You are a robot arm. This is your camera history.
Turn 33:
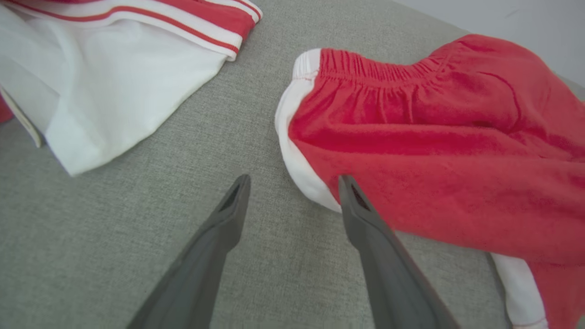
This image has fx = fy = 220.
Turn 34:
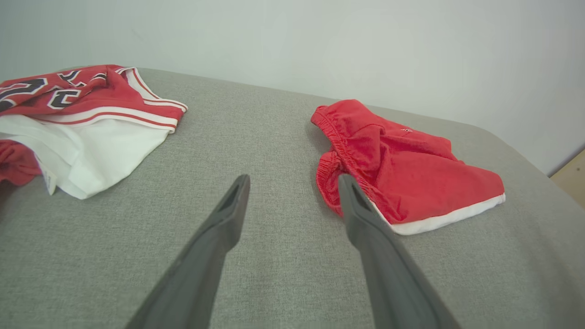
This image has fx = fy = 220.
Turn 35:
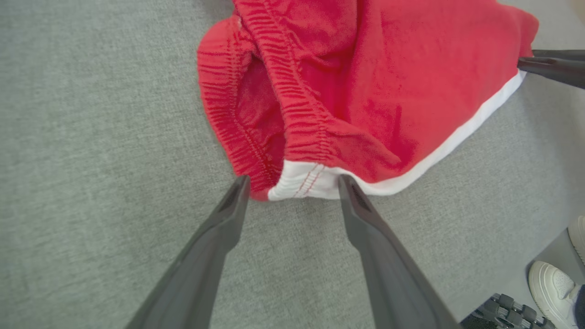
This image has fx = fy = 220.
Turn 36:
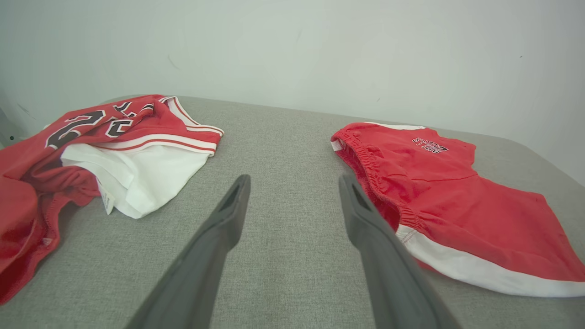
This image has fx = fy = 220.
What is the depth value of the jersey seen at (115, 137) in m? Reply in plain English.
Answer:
0.251 m.
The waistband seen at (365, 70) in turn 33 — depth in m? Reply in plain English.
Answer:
I'd say 0.122 m.
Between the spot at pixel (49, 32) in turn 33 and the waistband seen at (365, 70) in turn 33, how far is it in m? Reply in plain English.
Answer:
approx 0.176 m
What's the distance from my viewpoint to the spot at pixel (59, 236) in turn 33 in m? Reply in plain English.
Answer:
That's 0.103 m.
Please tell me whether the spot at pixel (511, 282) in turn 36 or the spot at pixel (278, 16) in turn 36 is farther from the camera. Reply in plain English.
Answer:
I'd go with the spot at pixel (278, 16) in turn 36.
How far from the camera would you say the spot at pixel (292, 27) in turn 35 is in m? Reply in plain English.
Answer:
0.101 m.
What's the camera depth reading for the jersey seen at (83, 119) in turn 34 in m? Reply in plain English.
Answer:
I'd say 0.228 m.
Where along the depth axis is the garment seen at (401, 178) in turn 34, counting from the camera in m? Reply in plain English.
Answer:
Approximately 0.270 m.
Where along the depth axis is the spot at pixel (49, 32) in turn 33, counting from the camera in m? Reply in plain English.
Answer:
It's roughly 0.114 m from the lens.
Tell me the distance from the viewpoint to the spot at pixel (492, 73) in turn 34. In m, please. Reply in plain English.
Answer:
Roughly 0.677 m.
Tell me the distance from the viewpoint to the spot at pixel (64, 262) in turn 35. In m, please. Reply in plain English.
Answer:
The depth is 0.084 m.
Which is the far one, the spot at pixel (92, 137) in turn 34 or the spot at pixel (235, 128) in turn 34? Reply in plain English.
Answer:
The spot at pixel (235, 128) in turn 34 is further away.
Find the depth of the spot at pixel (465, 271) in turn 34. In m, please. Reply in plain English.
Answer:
About 0.235 m.
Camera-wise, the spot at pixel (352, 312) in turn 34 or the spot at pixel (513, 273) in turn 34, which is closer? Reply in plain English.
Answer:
The spot at pixel (352, 312) in turn 34, I think.
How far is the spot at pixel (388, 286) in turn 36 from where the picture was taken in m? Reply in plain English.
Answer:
Roughly 0.061 m.
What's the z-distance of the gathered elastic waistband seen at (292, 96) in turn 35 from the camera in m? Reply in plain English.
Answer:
I'd estimate 0.090 m.
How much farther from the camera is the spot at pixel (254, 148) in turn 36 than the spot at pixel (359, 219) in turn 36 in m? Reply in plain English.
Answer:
It's 0.240 m farther away.
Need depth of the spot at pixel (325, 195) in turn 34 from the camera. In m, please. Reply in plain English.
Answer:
Close to 0.234 m.
